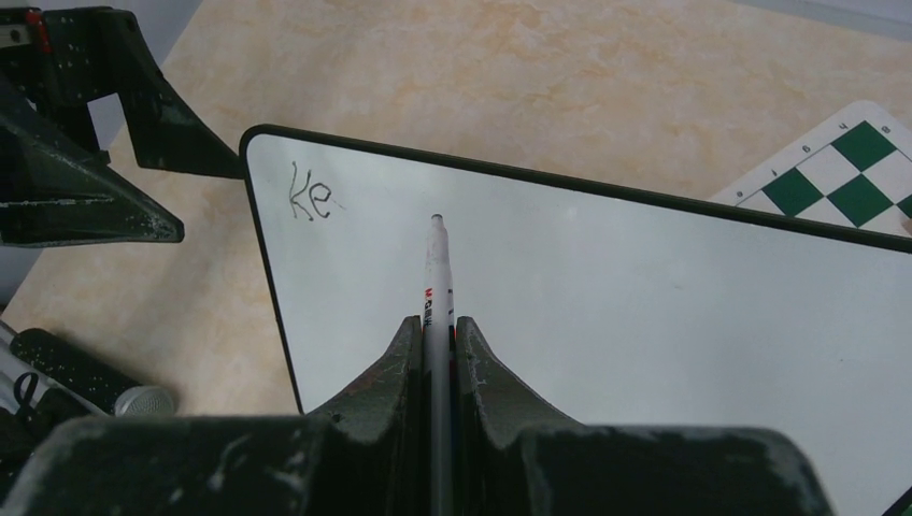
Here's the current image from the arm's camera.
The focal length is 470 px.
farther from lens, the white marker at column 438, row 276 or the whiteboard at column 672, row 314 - The whiteboard.
